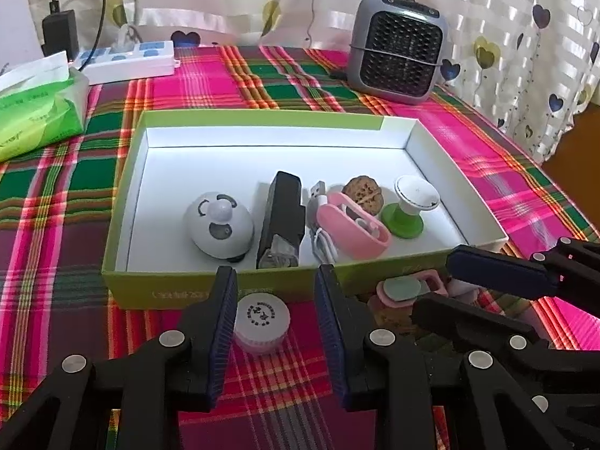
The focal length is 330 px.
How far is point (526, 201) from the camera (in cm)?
27.4
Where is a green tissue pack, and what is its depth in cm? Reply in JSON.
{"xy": [33, 107], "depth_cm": 22.7}
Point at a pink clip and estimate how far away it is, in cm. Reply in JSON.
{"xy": [365, 242], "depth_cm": 18.5}
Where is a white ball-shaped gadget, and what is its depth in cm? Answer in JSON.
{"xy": [220, 225], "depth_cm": 17.9}
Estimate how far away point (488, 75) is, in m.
0.605
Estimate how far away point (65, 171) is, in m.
0.224
